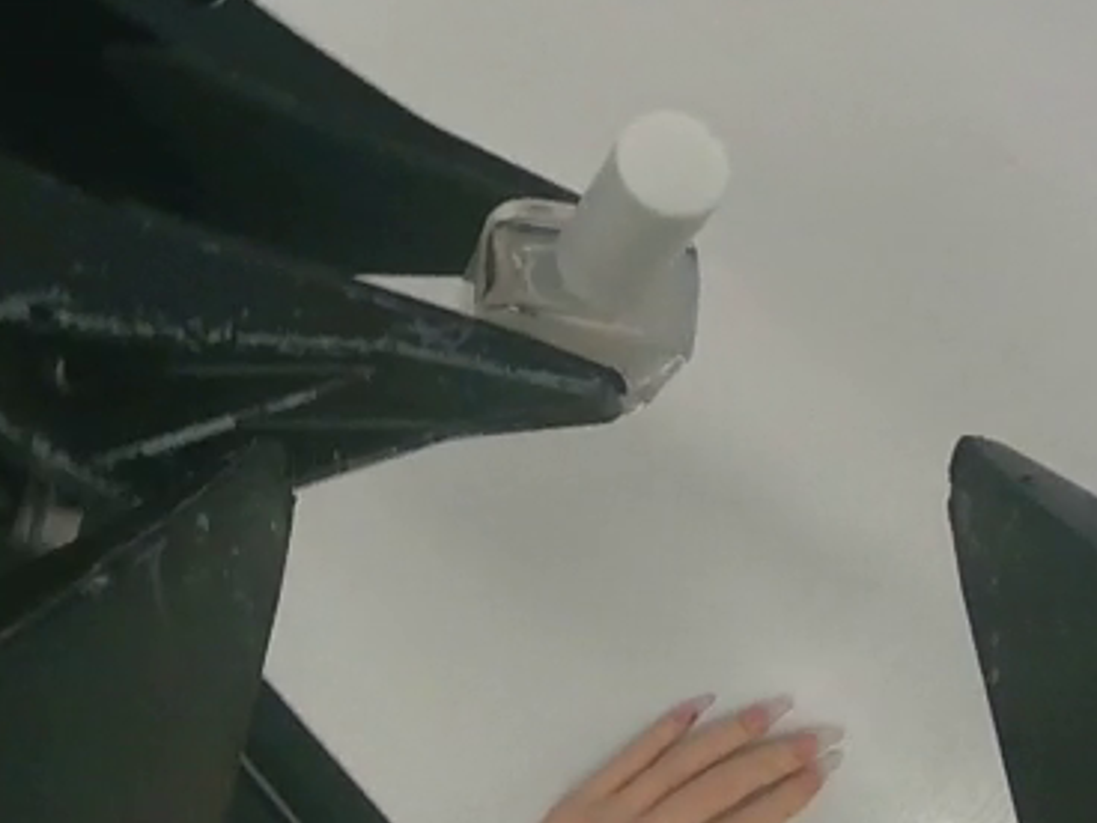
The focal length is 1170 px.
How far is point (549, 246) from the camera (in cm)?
17.4
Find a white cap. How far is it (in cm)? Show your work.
Pixel: (663, 180)
Opposite edges: (594, 179), (691, 244)
Size in pixels = √((691 − 594)² + (244 − 179)²) = 117 px
Real size ≈ 1.5 cm
Distance = focal length × real size / size in pixels = 1170 × 1.5 / 117 = 15.0 cm
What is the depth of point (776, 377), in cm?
57.8
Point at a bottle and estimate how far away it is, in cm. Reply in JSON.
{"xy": [597, 272], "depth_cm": 16.6}
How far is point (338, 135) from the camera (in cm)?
17.1
